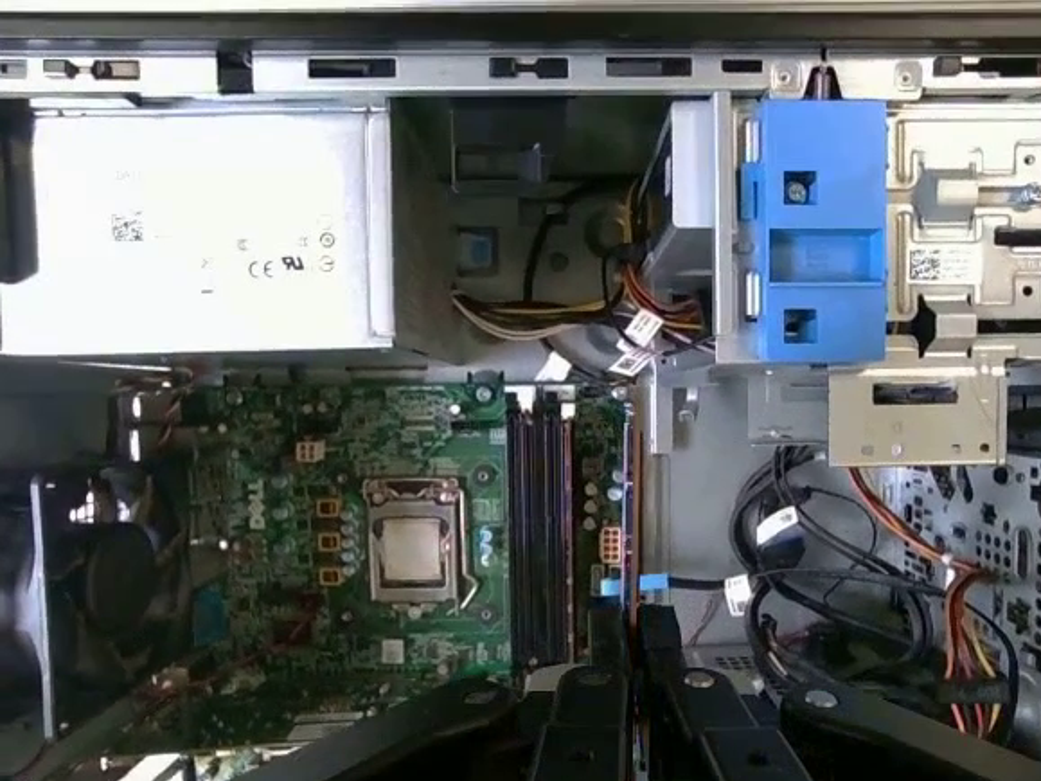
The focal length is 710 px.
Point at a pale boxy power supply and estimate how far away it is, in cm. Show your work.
Position in the image: (225, 231)
Edges: (228, 351), (231, 110)
Span in pixels = sqrt((231 - 228)^2 + (351 - 110)^2) = 241 px
Real span ≈ 7.8 cm
Distance from the camera = focal length * real span / span in pixels = 710 * 7.8 / 241 = 23.0 cm
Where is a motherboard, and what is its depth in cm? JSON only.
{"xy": [349, 506], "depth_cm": 37.8}
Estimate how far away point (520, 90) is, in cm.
22.2
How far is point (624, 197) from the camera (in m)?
0.38
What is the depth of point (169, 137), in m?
0.23
